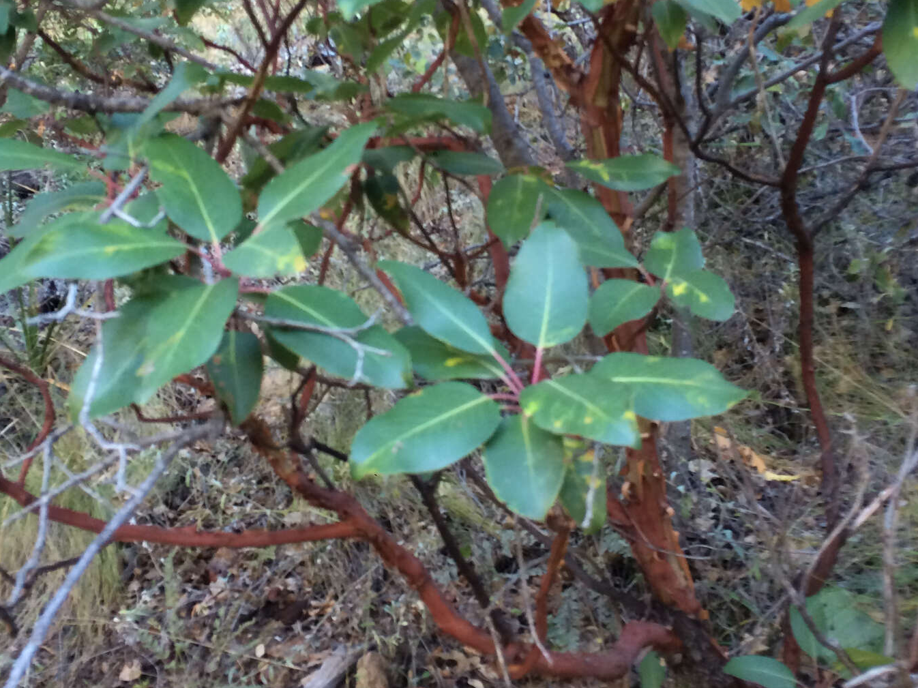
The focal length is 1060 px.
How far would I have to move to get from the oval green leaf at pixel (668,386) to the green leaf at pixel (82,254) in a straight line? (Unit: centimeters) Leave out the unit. 33.0
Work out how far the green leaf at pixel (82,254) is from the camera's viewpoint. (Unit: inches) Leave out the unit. 21.8
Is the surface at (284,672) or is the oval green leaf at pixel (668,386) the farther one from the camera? surface at (284,672)
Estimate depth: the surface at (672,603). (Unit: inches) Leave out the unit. 37.9
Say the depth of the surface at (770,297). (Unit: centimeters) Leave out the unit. 165.2
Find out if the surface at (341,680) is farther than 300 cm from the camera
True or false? False
